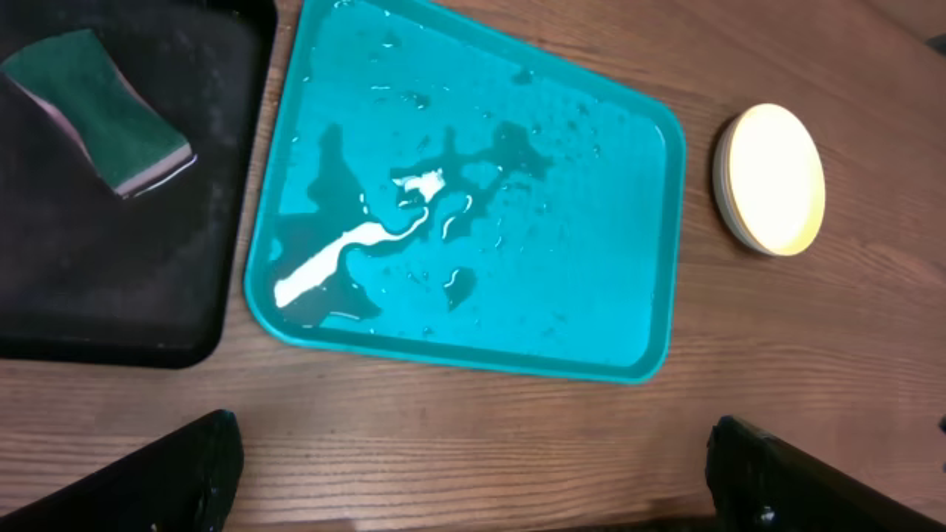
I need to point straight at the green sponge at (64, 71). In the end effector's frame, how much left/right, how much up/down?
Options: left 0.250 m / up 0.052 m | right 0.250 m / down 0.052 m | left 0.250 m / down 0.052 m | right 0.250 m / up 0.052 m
left 0.250 m / up 0.052 m

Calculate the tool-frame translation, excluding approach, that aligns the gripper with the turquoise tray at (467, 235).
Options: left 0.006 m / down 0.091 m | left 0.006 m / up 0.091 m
left 0.006 m / down 0.091 m

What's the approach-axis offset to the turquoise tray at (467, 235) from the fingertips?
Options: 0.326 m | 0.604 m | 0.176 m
0.326 m

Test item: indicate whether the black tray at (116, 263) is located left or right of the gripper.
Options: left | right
left

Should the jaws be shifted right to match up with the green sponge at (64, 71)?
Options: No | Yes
No

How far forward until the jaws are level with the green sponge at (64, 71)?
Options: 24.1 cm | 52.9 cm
24.1 cm

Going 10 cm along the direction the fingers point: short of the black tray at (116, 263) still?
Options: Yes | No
Yes

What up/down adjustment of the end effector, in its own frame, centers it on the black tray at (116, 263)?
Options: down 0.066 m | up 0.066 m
down 0.066 m

